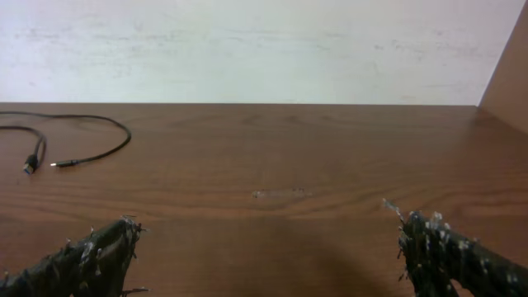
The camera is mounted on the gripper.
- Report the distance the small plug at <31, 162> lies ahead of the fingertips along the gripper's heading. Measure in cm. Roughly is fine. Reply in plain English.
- In the pointing direction, the distance still to close between the jaws and the small plug at <31, 162> is 27 centimetres.
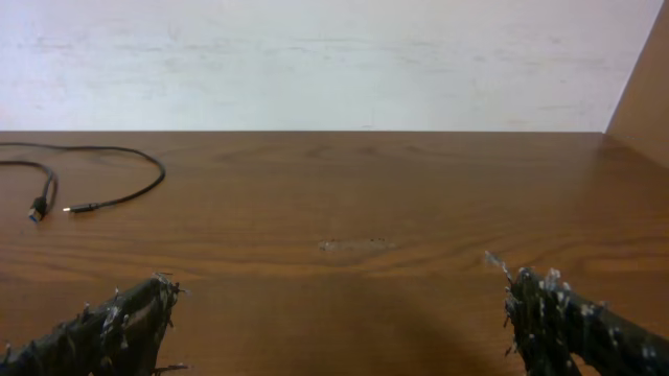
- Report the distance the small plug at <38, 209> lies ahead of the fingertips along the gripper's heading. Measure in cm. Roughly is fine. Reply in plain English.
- In the pointing direction, the distance still to close between the jaws and the small plug at <38, 209> is 26 centimetres.
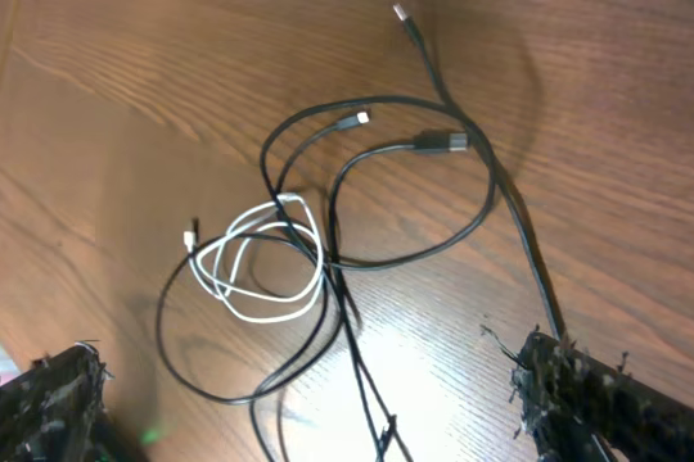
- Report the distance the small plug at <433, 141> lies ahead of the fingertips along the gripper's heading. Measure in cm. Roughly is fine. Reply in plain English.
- In the pointing direction, the distance still to close between the jaws and the small plug at <433, 141> is 25 centimetres.
